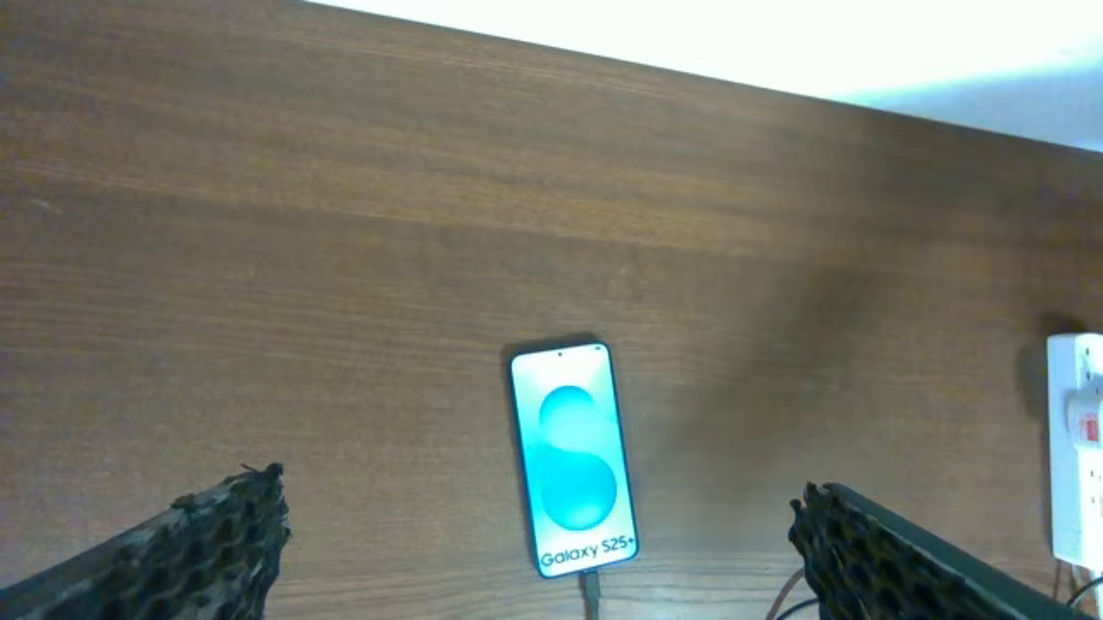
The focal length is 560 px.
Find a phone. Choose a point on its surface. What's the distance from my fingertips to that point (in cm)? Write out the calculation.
Where the fingertips would meet: at (546, 509), depth ≈ 9.5 cm
Phone: at (560, 378), depth ≈ 39.7 cm
Forward = object depth - fingertip depth = 39.7 - 9.5 = 30.2 cm
Right of the fingertips ≈ 0.7 cm
Down from the fingertips ≈ 1.4 cm
Straight-line distance = √(forward² + right² + down²) = √(30.2² + 0.7² + 1.4²) = 30.2 cm
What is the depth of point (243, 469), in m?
0.353
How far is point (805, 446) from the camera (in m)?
0.453
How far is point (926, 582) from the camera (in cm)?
6.9
